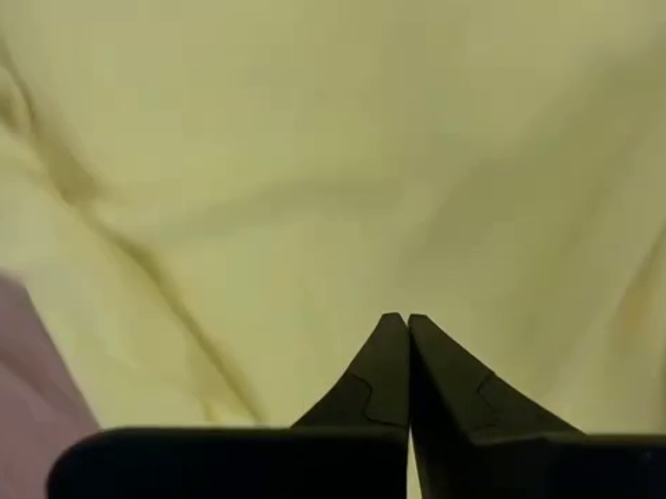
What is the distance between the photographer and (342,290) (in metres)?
0.166

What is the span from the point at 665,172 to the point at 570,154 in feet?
0.076

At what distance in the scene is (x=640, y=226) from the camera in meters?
0.116

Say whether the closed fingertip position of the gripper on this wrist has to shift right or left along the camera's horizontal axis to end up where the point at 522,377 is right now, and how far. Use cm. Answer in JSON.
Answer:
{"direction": "right", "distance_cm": 4.4}

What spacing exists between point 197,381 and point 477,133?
0.503 ft

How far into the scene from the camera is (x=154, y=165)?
0.180 meters

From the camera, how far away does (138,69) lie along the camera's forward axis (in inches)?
6.74

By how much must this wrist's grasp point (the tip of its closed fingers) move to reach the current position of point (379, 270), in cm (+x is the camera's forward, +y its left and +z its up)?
(5.1, 0.1, 1.1)

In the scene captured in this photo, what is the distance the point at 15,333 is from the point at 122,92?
0.526ft

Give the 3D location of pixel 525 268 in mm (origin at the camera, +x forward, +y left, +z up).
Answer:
(136, -60, -6)

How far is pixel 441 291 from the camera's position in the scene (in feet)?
0.494

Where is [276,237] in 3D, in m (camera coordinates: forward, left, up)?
(0.171, 0.021, 0.004)

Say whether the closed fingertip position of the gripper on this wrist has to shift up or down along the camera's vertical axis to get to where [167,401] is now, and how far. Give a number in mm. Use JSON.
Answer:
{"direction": "down", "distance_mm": 48}

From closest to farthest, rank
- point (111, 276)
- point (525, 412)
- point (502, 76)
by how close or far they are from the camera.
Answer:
point (525, 412)
point (502, 76)
point (111, 276)

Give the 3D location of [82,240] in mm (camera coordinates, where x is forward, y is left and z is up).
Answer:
(203, 109, 4)

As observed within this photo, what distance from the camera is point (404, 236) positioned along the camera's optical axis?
153 millimetres

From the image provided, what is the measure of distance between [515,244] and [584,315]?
0.094ft

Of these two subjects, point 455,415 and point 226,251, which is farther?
point 226,251

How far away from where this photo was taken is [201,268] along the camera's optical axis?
0.611ft

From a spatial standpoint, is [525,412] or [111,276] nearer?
[525,412]

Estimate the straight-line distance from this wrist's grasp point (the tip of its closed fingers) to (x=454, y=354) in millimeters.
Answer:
30

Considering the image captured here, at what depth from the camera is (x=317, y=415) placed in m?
0.061

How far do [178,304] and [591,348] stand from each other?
15.8 cm

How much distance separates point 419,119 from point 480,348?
77mm

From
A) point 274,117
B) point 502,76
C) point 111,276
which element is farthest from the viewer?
point 111,276

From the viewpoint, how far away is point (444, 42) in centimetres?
12.3

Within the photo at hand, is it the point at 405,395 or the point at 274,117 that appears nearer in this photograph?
the point at 405,395
